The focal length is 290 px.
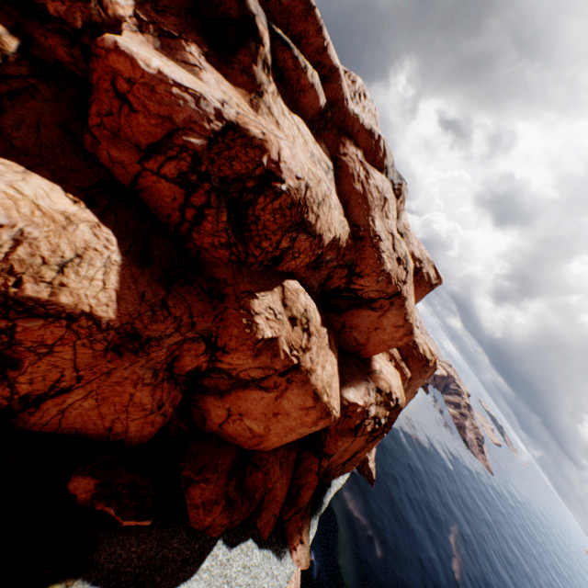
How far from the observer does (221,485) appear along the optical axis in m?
24.1

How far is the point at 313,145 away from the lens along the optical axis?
26.5 metres

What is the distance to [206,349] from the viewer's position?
807 inches

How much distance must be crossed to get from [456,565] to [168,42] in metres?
87.6

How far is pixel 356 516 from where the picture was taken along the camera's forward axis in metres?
42.1

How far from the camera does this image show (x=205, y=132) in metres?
17.2

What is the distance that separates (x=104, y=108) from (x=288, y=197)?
1133 cm

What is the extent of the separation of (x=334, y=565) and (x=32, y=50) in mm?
51581

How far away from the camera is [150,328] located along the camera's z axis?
57.3 ft

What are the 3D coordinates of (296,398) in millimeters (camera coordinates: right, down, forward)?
(191, 8684, 24484)

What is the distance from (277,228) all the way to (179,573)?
88.3 feet

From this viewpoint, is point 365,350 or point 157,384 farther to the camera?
point 365,350

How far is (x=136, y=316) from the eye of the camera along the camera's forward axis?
16.2 meters

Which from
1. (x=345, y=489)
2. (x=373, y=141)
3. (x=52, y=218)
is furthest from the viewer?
(x=345, y=489)

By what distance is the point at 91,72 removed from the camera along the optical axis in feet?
51.7

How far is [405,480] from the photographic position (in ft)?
200

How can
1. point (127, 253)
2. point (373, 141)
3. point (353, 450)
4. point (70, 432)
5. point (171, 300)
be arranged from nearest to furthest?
point (127, 253), point (171, 300), point (70, 432), point (373, 141), point (353, 450)

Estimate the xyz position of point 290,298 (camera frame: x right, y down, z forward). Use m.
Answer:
(-0.26, 0.33, 23.62)

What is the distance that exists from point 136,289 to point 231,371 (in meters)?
9.25

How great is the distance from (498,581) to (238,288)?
3805 inches

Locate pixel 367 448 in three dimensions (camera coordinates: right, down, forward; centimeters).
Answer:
(921, 1929, 3662)

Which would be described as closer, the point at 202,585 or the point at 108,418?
the point at 108,418

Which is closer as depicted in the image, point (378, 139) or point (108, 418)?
point (108, 418)
